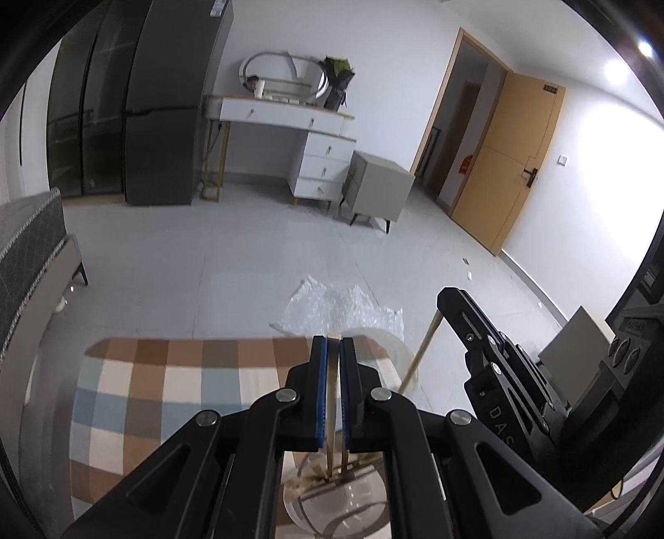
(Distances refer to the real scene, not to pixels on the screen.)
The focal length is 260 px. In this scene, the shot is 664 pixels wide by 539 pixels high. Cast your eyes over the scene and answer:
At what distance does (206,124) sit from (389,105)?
4.802ft

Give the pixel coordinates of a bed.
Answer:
[29, 257]

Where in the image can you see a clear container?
(362, 501)

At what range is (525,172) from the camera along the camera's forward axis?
1.788 metres

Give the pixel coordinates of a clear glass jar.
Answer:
[332,498]

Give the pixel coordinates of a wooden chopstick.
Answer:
[330,419]

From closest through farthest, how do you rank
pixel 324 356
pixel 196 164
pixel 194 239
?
pixel 324 356
pixel 194 239
pixel 196 164

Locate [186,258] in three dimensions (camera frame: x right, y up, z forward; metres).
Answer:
(-0.681, 0.115, 1.065)

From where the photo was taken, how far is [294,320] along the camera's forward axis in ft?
3.175

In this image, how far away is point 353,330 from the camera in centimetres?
75.2

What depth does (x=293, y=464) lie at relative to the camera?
285mm

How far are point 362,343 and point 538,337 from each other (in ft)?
5.496

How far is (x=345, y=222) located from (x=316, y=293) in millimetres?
861

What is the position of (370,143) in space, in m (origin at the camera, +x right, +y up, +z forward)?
(0.337, 1.202, 1.954)

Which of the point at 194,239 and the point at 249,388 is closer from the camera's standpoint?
the point at 249,388

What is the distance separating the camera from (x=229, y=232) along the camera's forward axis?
51.96 inches

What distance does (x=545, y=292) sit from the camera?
1822 millimetres

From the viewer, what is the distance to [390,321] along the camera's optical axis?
106.8 cm

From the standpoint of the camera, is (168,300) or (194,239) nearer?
(168,300)

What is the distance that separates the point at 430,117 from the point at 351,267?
5.783 feet

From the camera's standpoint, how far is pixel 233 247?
1.227 m
